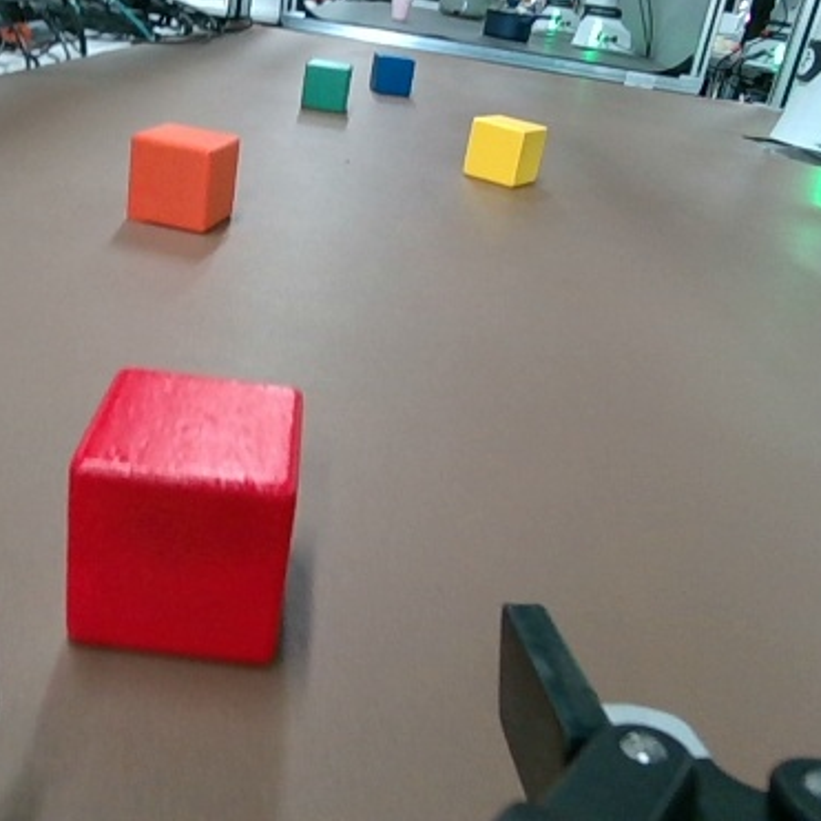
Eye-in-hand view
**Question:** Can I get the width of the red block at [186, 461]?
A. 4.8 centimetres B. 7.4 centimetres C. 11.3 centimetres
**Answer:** A.

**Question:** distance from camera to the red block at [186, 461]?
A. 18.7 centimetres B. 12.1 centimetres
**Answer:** A.

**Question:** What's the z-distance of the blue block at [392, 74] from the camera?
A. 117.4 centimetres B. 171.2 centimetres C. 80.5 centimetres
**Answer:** A.

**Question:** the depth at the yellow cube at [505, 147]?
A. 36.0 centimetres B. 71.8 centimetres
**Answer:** B.

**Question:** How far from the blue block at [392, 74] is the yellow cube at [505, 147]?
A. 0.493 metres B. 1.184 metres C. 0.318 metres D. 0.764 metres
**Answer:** A.

